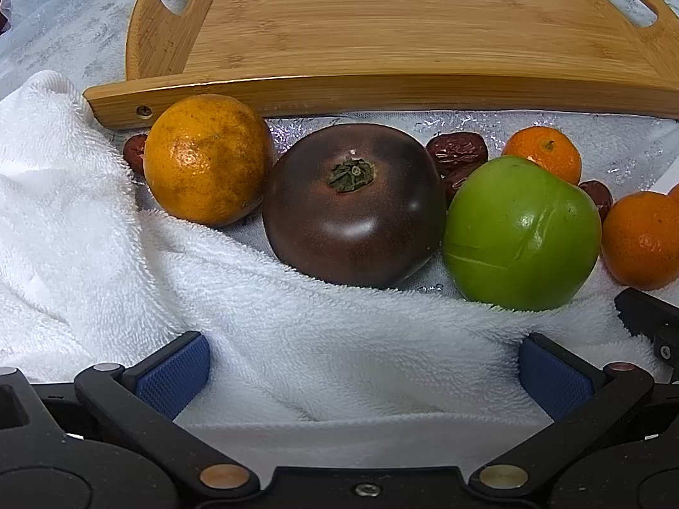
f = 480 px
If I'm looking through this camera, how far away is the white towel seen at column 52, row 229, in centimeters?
Approx. 13.7 cm.
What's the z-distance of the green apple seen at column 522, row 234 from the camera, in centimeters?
Approx. 14.4 cm.
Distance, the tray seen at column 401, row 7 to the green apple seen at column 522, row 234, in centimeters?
Approx. 21.2 cm.
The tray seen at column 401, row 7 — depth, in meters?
Approx. 0.294 m.
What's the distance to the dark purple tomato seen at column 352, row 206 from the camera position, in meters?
Approx. 0.153 m.
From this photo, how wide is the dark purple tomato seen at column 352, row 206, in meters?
Approx. 0.063 m.
